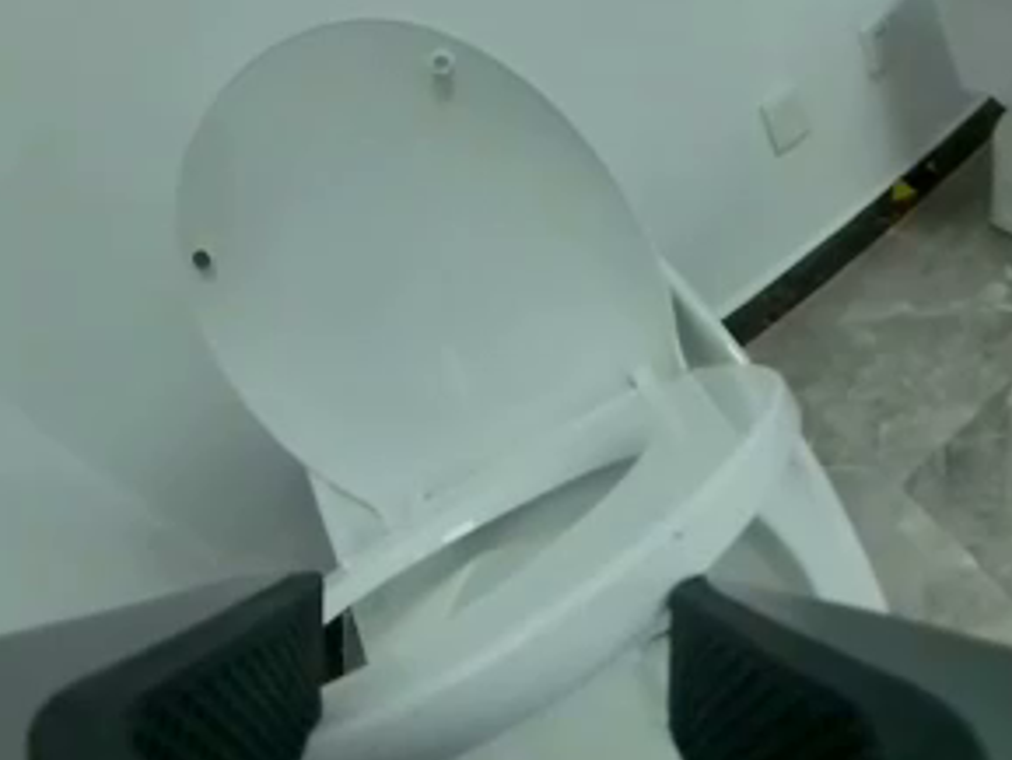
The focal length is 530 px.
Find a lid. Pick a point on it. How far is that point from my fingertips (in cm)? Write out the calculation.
Where the fingertips would meet: pixel (452, 568), depth ≈ 10.7 cm
Lid: pixel (418, 271), depth ≈ 41.8 cm
Ahead = object depth − fingertip depth = 41.8 − 10.7 = 31.1 cm
Right of the fingertips ≈ -4.7 cm
Down from the fingertips ≈ -9.1 cm
Distance = √(ahead² + right² + down²) = √(31.1² + (-4.7)² + (-9.1)²) = 32.7 cm
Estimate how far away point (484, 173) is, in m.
0.383
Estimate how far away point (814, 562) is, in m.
0.272
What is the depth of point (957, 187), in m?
0.863
